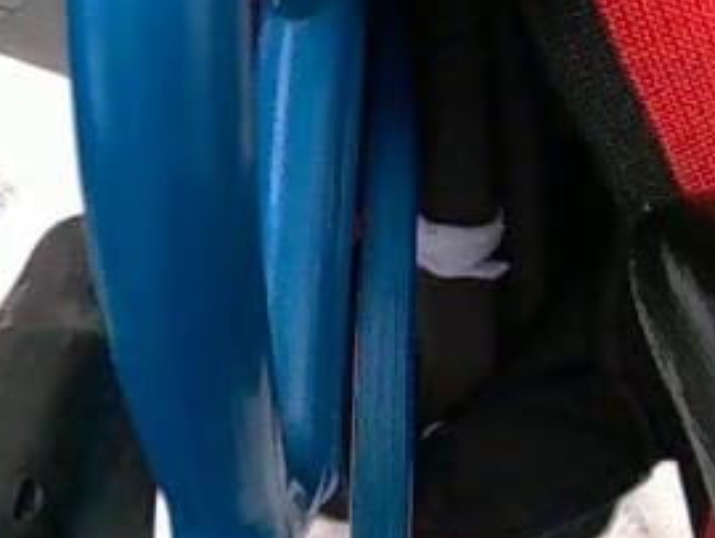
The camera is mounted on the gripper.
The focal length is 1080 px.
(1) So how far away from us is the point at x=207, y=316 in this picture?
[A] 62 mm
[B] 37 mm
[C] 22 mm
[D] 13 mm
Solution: [A] 62 mm
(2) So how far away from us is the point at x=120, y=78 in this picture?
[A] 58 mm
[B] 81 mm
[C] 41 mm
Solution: [A] 58 mm
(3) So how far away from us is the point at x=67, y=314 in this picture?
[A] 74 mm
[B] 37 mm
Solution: [A] 74 mm
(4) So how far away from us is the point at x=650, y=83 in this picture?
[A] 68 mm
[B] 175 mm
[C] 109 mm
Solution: [C] 109 mm
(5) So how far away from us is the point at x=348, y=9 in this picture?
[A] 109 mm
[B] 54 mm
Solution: [A] 109 mm
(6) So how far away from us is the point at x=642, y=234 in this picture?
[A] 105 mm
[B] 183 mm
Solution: [A] 105 mm
